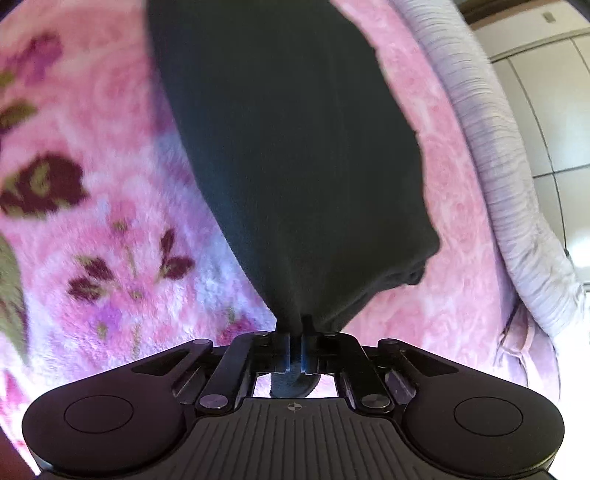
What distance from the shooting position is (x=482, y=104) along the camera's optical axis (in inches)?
15.23

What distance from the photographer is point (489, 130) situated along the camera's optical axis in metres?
0.395

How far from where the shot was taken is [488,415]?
4.3cm

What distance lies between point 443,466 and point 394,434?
0.014m

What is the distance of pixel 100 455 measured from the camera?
33 mm

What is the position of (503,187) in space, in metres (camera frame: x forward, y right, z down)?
(0.406, 0.429, -0.133)

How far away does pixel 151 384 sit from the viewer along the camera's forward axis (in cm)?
6.0

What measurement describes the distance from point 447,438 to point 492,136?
1.918 feet

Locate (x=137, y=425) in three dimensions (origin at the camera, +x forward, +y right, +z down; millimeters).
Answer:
(45, -32, 37)

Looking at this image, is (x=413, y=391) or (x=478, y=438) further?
(x=413, y=391)

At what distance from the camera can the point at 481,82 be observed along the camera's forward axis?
1.225ft

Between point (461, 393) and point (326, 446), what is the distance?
38 mm

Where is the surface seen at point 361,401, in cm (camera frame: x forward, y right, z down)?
(5.7, 1.8, 3.5)

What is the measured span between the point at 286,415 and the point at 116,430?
0.039 m

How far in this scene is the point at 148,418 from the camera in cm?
4.8

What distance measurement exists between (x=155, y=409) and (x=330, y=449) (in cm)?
4.0

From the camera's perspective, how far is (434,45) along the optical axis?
0.403 m

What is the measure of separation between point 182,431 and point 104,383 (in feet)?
0.093

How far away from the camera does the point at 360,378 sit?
6.7 centimetres

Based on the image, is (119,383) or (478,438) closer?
(478,438)
